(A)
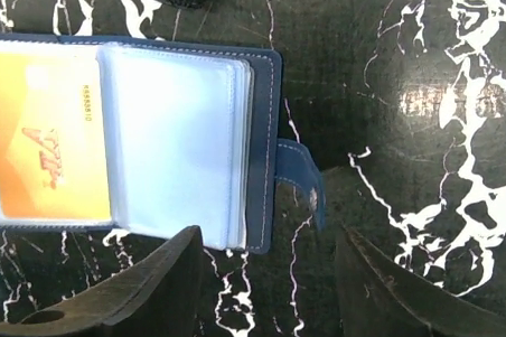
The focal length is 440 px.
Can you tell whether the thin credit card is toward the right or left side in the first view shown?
left
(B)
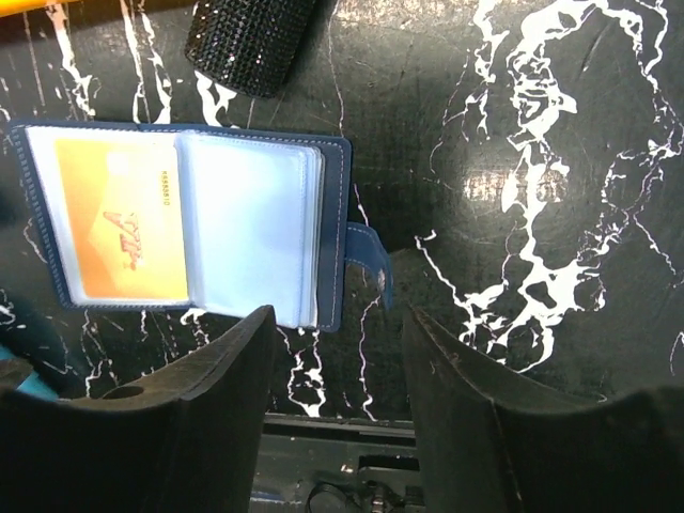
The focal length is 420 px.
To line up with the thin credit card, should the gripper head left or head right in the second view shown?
left
